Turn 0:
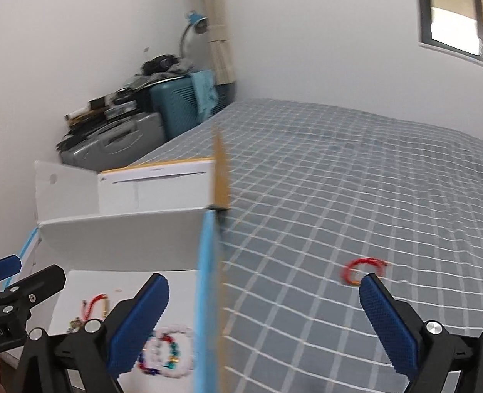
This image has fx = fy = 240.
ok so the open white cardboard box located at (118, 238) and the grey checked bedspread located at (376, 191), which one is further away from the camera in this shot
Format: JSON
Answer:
{"estimate": "grey checked bedspread"}
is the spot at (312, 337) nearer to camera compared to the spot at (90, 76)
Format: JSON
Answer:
{"estimate": true}
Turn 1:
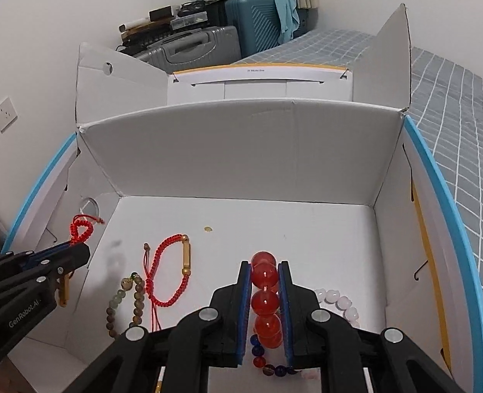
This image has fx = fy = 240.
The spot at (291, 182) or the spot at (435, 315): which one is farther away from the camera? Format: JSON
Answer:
{"estimate": "spot at (291, 182)"}
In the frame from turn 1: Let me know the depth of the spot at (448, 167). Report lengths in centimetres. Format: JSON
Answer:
{"estimate_cm": 26.9}
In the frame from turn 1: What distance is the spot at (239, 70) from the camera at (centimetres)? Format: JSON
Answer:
{"estimate_cm": 38.7}
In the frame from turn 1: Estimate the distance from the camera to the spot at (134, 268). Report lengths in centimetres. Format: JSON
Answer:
{"estimate_cm": 22.9}
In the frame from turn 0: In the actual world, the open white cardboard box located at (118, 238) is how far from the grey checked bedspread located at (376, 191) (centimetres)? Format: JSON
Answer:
{"estimate_cm": 57.0}
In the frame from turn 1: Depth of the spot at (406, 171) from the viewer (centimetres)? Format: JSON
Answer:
{"estimate_cm": 14.9}
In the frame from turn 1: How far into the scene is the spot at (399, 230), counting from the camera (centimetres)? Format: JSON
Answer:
{"estimate_cm": 16.0}
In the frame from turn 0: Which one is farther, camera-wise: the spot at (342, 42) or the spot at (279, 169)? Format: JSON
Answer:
{"estimate": "spot at (342, 42)"}
